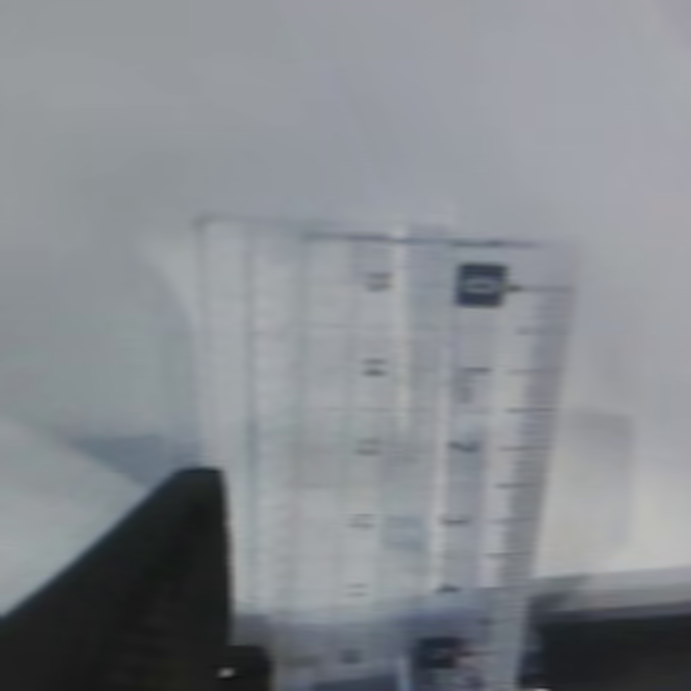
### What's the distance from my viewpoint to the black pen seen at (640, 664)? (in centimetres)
~14.2 cm.

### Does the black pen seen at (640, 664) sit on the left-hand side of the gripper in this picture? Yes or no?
No.

